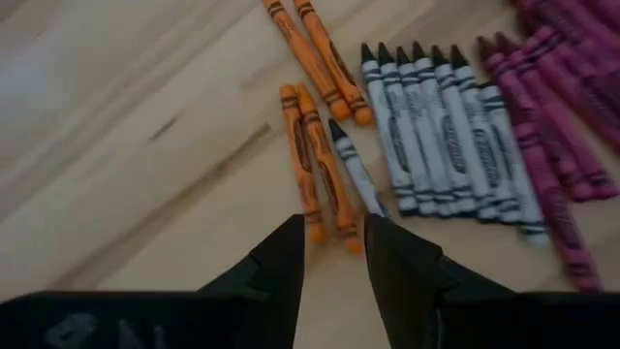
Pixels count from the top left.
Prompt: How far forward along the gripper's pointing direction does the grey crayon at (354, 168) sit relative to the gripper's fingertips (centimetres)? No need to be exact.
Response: 6 cm

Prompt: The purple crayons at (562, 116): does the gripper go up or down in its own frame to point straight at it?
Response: up

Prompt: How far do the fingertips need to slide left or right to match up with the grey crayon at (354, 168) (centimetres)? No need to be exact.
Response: right by 1 cm

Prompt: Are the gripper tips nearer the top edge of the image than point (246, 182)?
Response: no

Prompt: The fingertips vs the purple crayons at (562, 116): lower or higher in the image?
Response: lower

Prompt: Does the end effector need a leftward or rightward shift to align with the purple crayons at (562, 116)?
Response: right

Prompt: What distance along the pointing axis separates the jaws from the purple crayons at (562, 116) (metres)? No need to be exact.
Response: 0.05 m

